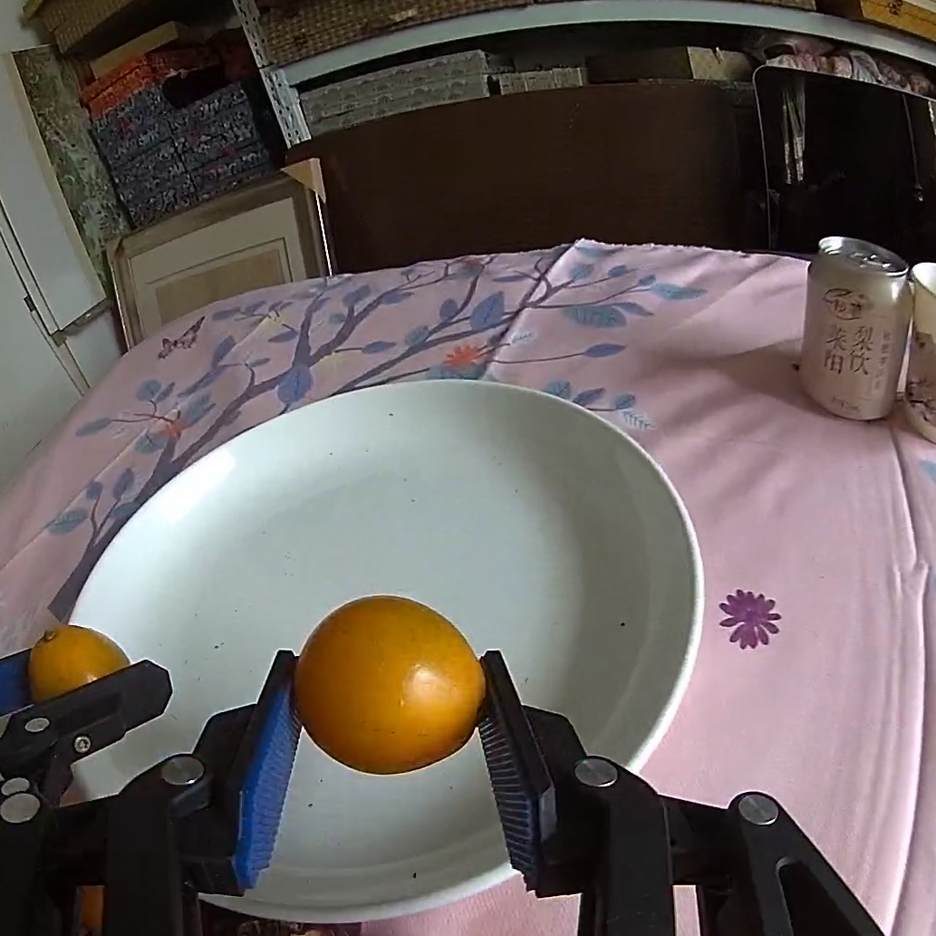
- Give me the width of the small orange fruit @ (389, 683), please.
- Best guess: 37 millimeters.
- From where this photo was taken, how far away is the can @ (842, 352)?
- Close to 206 millimeters.
